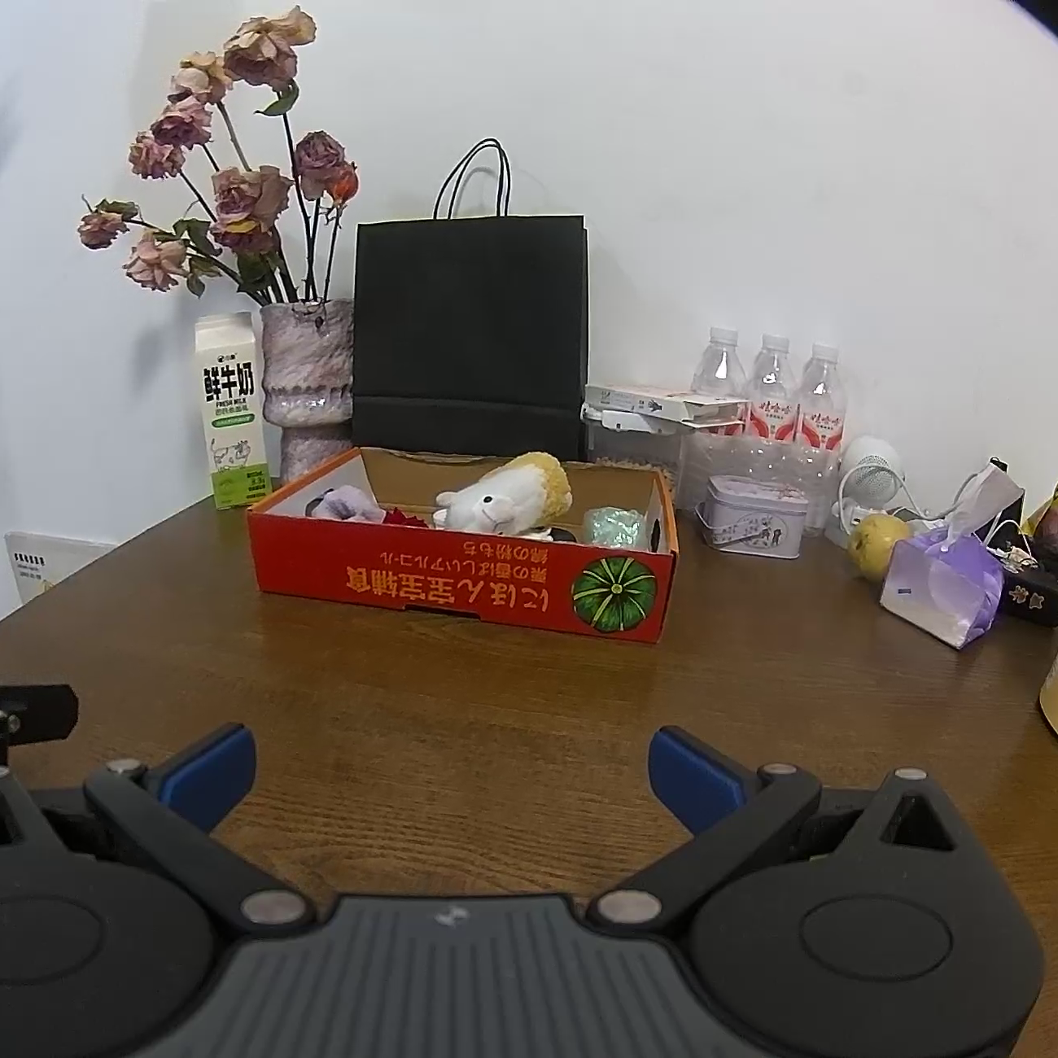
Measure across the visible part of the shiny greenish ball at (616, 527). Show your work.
True size ≈ 5.3 cm
Edge pixels: (582, 524), (646, 530)
Apparent size = sqrt((646 - 582)^2 + (530 - 524)^2) = 64 px
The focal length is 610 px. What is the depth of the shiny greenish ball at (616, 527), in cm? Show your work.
Depth = focal length * true size / apparent size = 610 * 5.3 / 64 = 50.5 cm
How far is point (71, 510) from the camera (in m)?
1.00
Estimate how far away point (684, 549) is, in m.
0.57
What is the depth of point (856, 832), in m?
0.06
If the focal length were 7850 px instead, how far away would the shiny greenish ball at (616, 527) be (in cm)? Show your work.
Depth = focal length * true size / apparent size = 7850 * 5.3 / 64 = 650.1 cm
